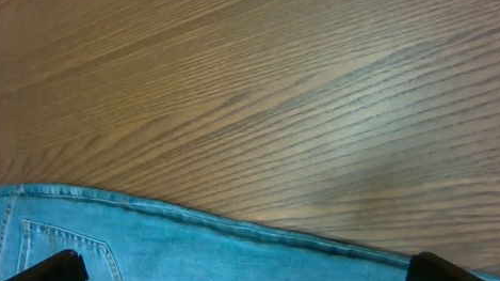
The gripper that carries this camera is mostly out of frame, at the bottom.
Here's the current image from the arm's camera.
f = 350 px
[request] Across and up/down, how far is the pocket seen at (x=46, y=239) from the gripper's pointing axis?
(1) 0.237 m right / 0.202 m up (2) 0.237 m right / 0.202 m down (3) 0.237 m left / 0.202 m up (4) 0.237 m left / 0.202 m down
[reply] 4
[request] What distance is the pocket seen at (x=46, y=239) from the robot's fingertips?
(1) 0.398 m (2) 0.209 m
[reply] 1
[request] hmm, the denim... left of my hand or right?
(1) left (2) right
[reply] 1
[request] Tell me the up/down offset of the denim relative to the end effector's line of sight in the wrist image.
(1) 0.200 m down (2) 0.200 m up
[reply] 1
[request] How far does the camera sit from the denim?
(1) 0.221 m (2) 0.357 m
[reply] 2
